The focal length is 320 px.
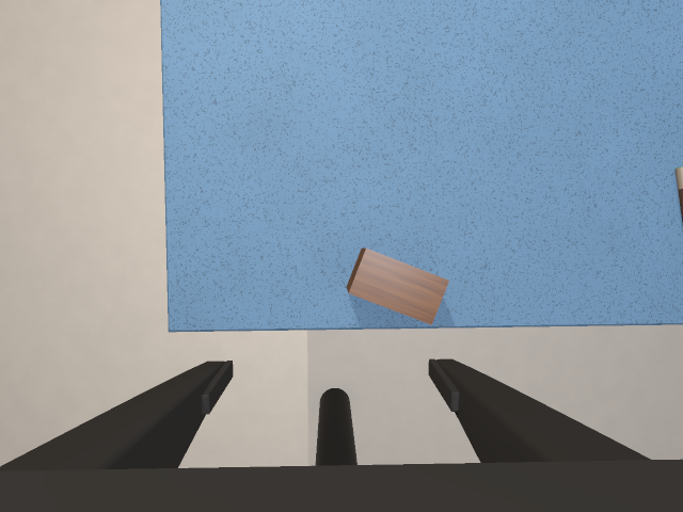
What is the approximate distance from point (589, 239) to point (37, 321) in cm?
128.0

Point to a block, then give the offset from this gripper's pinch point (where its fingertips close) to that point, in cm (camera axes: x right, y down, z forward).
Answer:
(397, 286), offset (4.3, -1.7, 11.6)

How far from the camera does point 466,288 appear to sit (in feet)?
0.87

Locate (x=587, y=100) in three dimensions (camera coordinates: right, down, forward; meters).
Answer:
(0.201, -0.127, 0.263)

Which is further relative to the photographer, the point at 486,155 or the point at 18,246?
the point at 18,246

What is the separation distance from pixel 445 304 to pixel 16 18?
1366 mm

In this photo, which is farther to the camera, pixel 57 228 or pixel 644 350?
pixel 644 350

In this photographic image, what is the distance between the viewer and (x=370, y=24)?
0.26 meters

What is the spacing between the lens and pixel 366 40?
0.839 feet

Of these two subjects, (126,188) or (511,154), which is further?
(126,188)

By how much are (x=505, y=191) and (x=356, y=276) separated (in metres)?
0.14

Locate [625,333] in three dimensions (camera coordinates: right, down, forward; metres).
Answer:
(0.869, 0.236, 0.987)

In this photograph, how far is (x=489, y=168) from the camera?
26.3 centimetres

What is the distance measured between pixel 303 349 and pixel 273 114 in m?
0.80

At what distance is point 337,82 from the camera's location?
0.841 ft

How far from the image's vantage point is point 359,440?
97.1cm

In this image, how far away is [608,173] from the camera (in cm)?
26.6

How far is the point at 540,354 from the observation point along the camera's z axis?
980 millimetres
